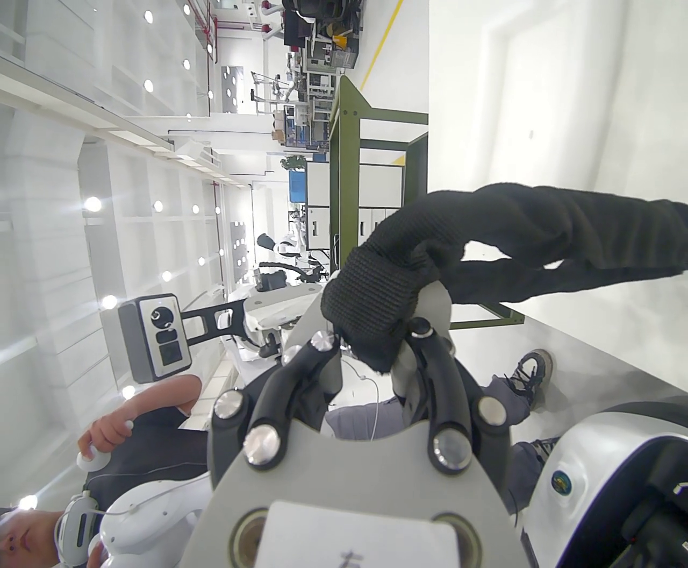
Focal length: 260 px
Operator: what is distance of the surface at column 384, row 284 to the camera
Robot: Approximately 0.088m.
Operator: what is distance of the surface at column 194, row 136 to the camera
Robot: Approximately 4.276m.
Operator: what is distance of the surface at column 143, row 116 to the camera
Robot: Approximately 3.829m.
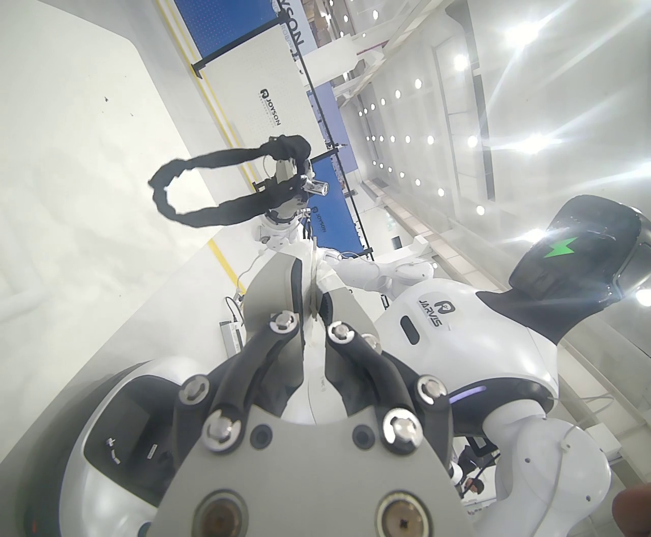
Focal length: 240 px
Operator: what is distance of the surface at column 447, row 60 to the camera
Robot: Approximately 4.554m.
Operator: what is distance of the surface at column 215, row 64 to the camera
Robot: Approximately 2.630m.
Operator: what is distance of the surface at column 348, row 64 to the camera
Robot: Approximately 4.787m.
